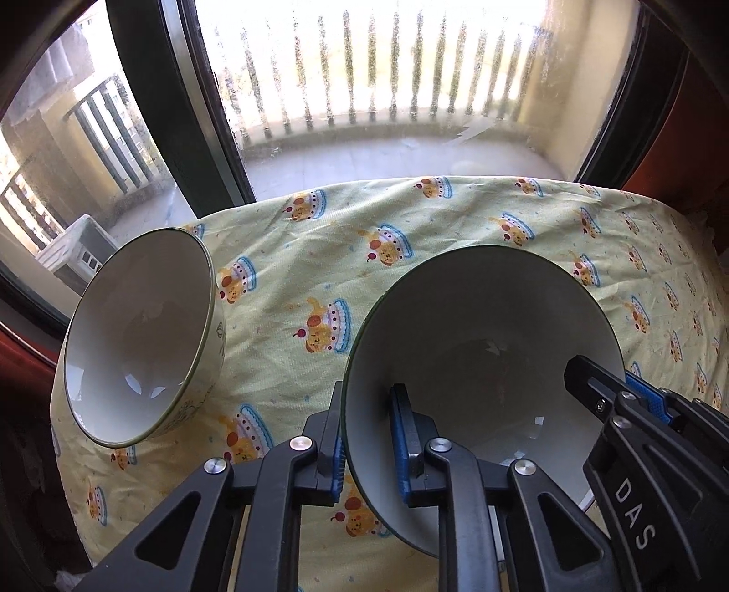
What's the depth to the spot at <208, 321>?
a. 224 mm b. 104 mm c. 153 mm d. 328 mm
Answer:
b. 104 mm
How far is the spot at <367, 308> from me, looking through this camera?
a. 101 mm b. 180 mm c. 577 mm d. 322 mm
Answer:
b. 180 mm
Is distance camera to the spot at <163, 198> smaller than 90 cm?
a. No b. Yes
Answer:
a. No
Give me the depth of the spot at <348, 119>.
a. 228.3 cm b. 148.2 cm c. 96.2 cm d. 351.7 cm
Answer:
b. 148.2 cm
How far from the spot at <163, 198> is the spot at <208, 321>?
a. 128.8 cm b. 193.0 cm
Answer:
b. 193.0 cm
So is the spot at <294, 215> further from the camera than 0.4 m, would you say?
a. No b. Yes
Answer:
a. No
